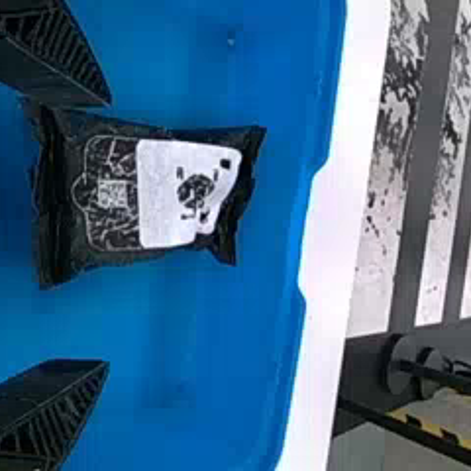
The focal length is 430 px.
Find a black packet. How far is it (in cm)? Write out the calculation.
Position in the image: (144, 187)
Edges: (35, 193), (239, 217)
Span in pixels = sqrt((239 - 35)**2 + (217 - 193)**2) = 205 px
Real span ~ 11.5 cm
Distance from the camera = focal length * real span / span in pixels = 430 * 11.5 / 205 = 24.1 cm
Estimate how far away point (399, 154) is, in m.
2.070
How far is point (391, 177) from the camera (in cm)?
204.2
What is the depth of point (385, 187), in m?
2.010
